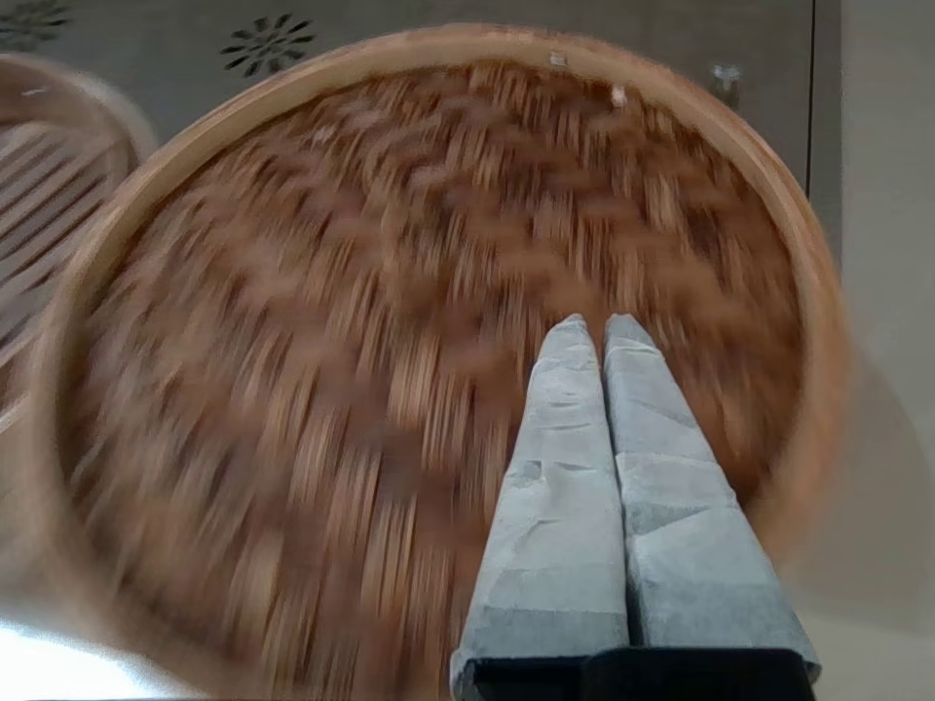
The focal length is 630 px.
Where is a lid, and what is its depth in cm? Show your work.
Pixel: (386, 340)
Edge pixels: (28, 523), (806, 202)
Apparent span = sqrt((806 - 28)^2 + (523 - 202)^2) = 842 px
Real span: about 26.4 cm
Depth = focal length * real span / apparent span = 630 * 26.4 / 842 = 19.8 cm
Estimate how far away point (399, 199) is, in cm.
22.7
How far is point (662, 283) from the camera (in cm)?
20.1
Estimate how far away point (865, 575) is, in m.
0.314
